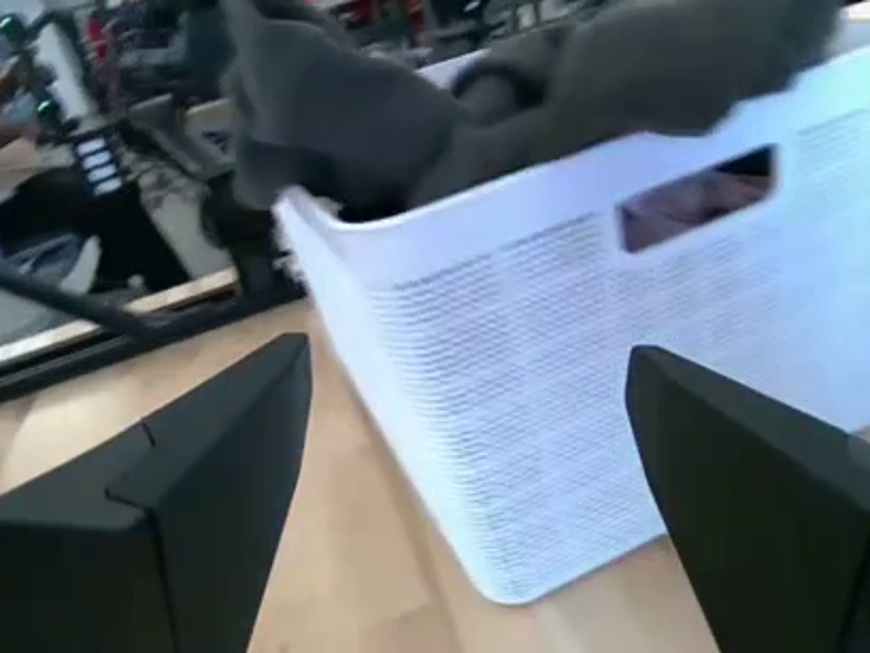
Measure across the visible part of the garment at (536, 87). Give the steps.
Physical span ≈ 22.0 cm
Endpoints: (232, 99), (791, 77)
Apparent span = √((791 − 232)² + (99 − 77)²) = 559 px
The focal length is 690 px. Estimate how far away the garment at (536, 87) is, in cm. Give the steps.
Depth = focal length × physical span / apparent span = 690 × 22.0 / 559 = 27.2 cm
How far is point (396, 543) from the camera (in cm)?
39.9
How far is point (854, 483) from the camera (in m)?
0.063
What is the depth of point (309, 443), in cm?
51.0
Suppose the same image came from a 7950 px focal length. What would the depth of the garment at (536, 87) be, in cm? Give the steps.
Depth = focal length × physical span / apparent span = 7950 × 22.0 / 559 = 312.9 cm
